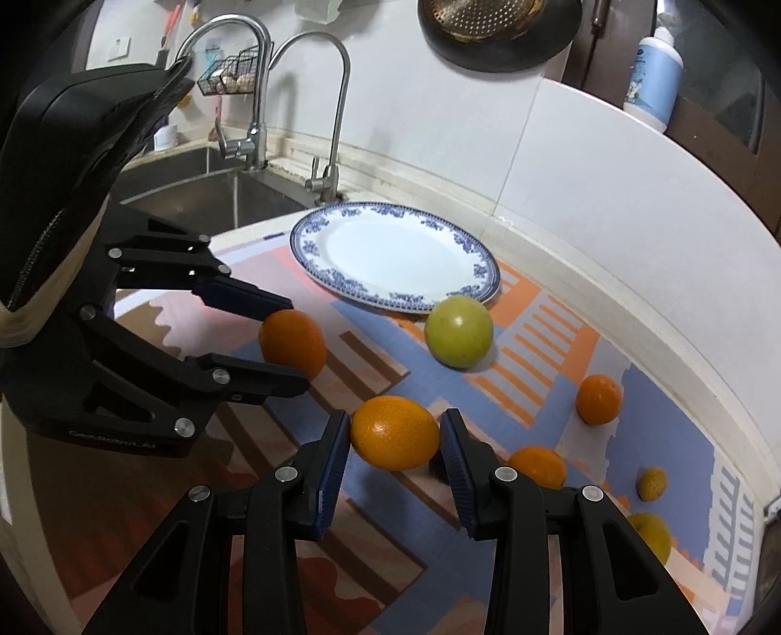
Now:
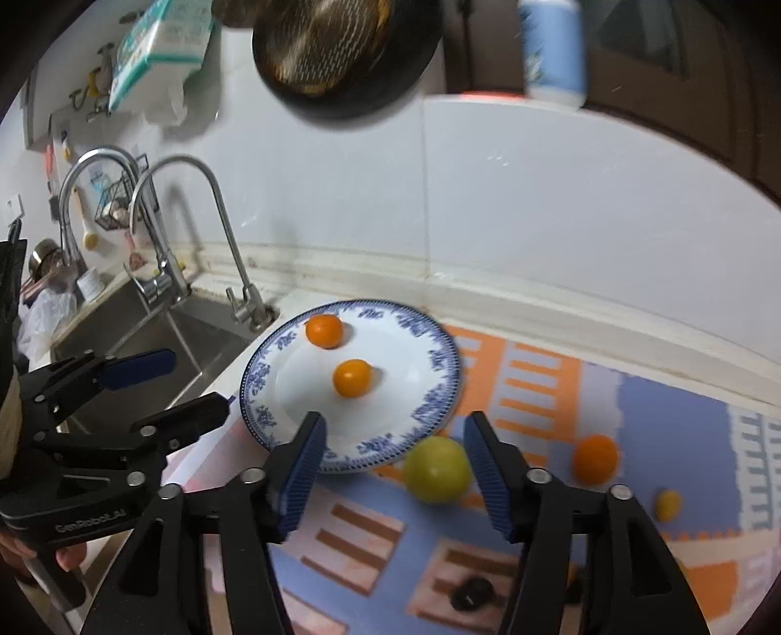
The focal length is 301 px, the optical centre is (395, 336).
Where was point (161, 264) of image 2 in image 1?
[251, 131]
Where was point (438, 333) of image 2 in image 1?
[486, 257]
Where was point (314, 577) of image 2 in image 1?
hidden
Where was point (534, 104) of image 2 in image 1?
[629, 115]
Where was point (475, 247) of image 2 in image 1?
[541, 205]
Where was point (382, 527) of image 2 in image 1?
[384, 365]
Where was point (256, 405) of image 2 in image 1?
[305, 238]
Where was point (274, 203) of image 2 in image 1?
[382, 114]
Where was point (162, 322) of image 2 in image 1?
[227, 181]
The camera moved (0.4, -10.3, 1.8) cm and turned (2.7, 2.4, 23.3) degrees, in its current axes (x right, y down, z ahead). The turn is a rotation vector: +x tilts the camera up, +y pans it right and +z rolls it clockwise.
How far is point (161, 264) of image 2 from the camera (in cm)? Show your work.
In image 1: (251, 131)
Lens distortion: too large to triangulate
Estimated depth ≈ 43.9 cm
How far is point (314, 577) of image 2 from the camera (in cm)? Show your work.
In image 1: hidden, so can't triangulate
Estimated depth ≈ 15.0 cm
